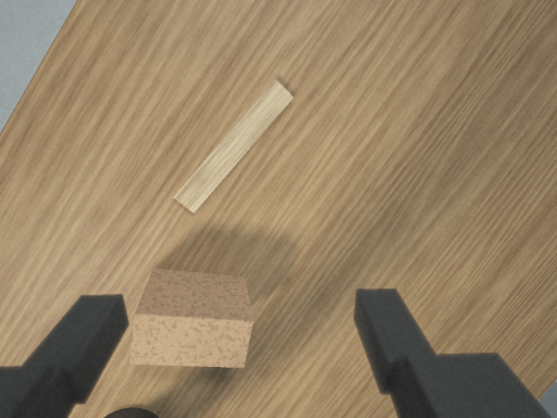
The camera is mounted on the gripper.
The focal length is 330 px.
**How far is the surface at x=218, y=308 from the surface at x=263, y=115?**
20.6 centimeters.

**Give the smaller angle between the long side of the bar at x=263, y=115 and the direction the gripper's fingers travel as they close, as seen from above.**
47 degrees.

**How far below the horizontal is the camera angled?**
71 degrees.

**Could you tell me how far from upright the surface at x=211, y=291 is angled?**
0 degrees.

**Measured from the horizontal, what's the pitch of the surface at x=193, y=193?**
0 degrees.

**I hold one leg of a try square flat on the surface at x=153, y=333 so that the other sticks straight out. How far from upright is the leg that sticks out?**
0 degrees.

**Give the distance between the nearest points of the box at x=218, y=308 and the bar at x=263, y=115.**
7.4 centimeters.

